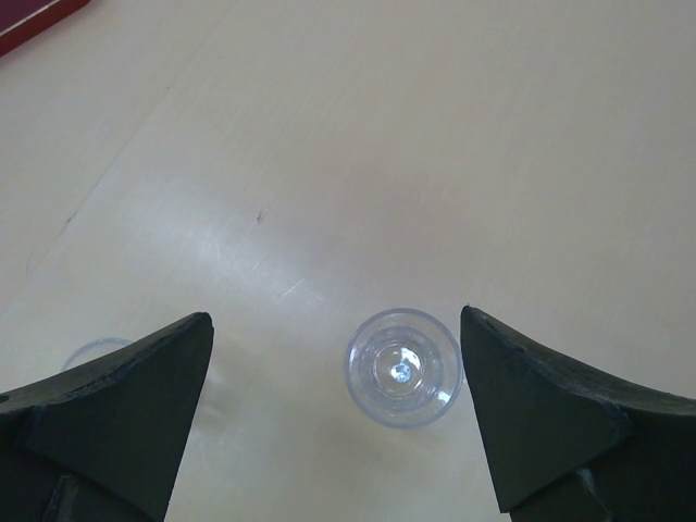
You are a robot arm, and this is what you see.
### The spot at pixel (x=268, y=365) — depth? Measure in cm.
30.3 cm

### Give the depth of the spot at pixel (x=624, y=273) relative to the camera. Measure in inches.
11.8 in

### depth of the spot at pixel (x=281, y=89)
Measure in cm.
36.1 cm

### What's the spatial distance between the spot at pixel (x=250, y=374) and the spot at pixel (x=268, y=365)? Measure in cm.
1.4 cm

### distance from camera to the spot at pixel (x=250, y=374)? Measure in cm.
30.2 cm

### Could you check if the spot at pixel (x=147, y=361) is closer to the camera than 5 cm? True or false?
False

